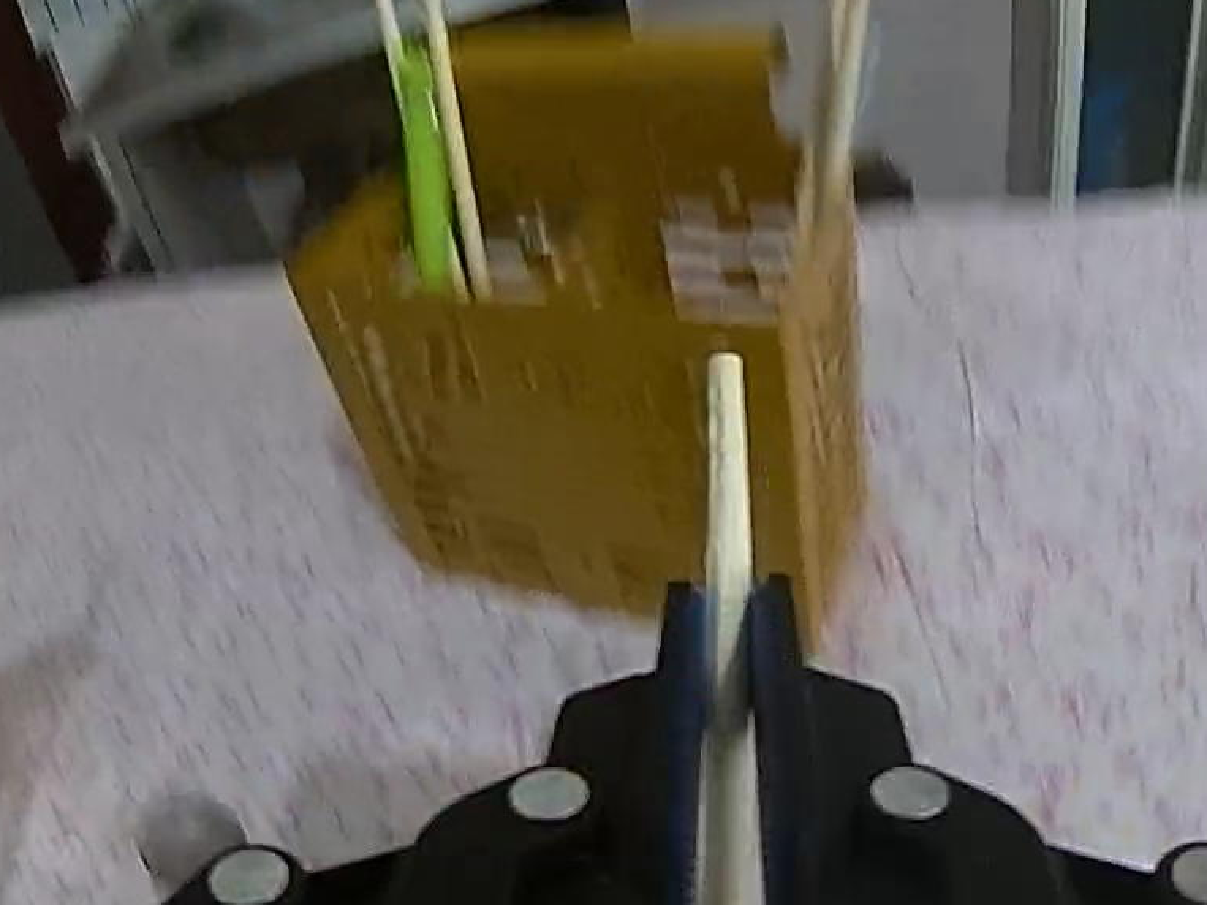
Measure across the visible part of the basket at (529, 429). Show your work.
Actual size ≈ 18.3 cm
Opposite edges: (563, 597), (595, 27)
Size in pixels = √((595 − 563)² + (597 − 27)²) = 571 px
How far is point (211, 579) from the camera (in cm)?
34.4
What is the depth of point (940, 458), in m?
0.351
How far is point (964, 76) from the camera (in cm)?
130.9
